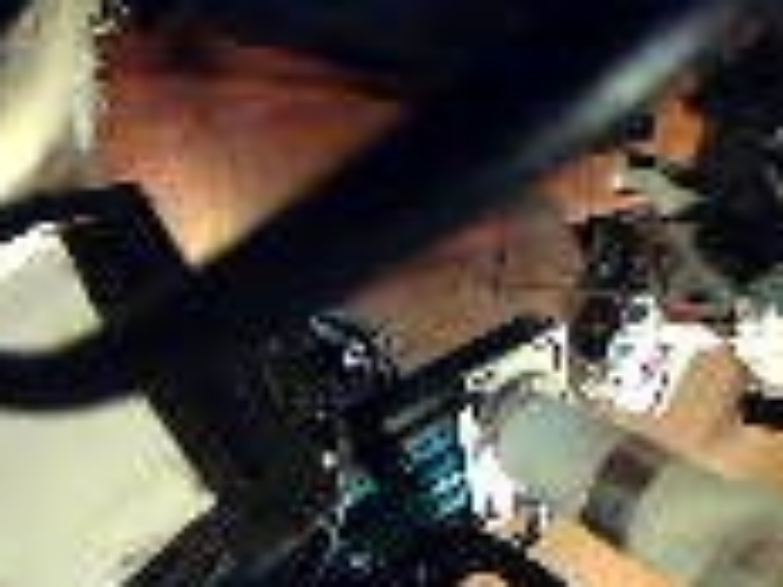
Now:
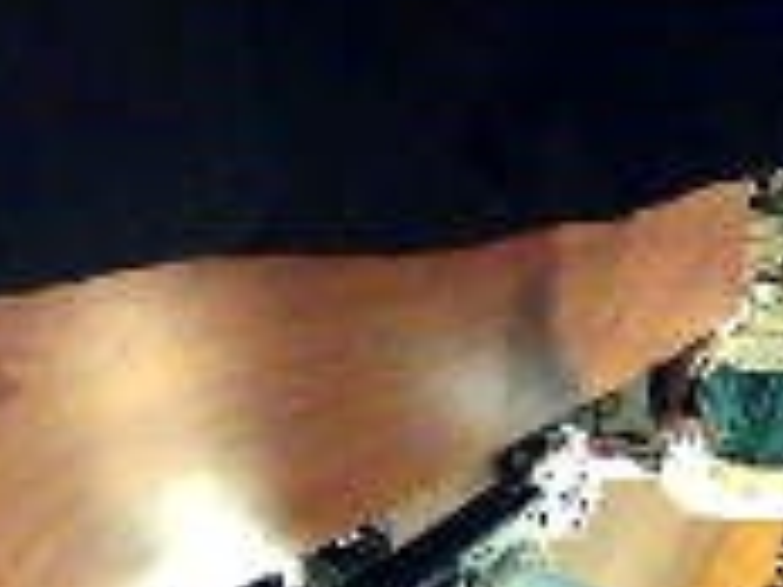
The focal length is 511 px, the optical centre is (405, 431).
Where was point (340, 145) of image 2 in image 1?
[241, 7]
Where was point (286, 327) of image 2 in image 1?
[221, 150]
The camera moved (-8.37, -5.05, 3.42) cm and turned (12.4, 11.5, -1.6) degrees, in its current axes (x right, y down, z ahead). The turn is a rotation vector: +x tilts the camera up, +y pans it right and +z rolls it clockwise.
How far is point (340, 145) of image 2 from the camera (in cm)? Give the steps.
In image 1: (241, 7)
Lens distortion: too large to triangulate
Estimated depth ≈ 16.2 cm
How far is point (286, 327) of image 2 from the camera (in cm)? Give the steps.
In image 1: (221, 150)
Lens distortion: too large to triangulate
Estimated depth ≈ 18.1 cm
